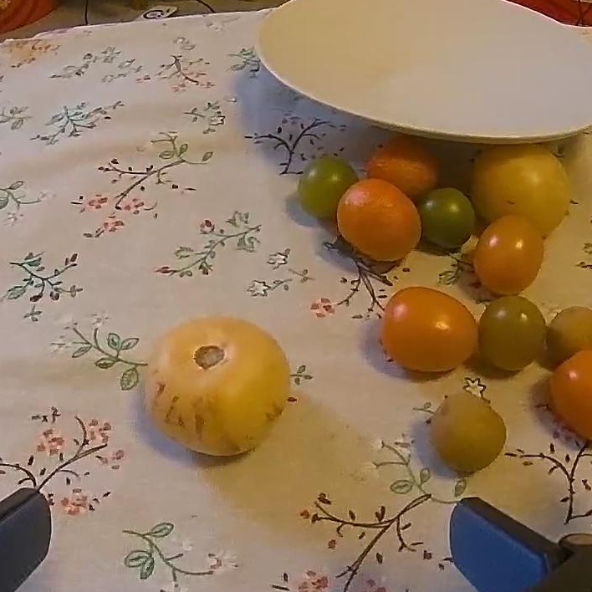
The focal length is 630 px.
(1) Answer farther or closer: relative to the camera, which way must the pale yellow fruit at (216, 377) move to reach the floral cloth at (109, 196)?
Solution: farther
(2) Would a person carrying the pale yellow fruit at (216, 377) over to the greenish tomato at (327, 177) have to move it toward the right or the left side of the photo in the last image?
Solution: right
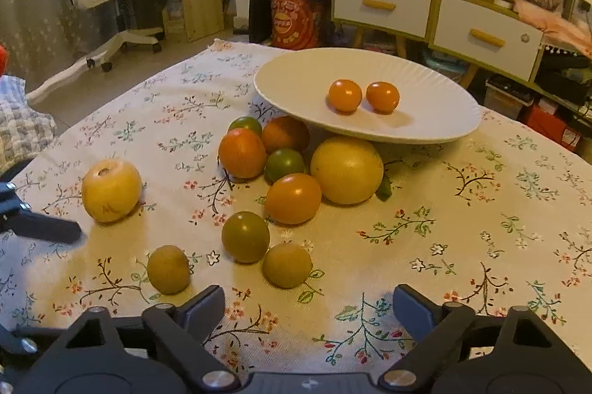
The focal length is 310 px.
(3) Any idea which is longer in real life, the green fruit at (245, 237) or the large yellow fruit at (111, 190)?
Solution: the large yellow fruit
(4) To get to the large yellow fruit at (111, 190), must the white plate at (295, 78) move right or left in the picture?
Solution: left
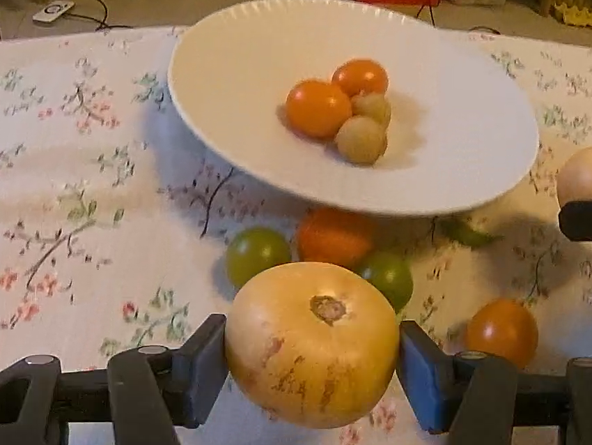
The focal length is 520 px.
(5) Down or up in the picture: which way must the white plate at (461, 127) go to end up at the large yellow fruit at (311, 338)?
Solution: down
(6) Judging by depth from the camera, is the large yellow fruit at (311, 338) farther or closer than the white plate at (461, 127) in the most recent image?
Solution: closer
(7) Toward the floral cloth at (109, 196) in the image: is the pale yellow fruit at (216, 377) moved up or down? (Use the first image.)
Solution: up
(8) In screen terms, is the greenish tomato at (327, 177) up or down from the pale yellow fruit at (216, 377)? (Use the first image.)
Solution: up
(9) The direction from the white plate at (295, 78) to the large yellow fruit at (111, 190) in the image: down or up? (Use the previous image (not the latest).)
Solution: down
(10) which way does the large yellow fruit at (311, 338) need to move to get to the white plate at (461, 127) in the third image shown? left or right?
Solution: right
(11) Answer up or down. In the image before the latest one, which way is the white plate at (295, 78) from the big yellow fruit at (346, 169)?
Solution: up
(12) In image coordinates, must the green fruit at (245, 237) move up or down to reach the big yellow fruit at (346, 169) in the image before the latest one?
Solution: up
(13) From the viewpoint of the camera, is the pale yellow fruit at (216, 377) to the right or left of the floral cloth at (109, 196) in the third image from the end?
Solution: right
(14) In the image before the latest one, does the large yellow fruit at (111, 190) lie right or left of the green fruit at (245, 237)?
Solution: left
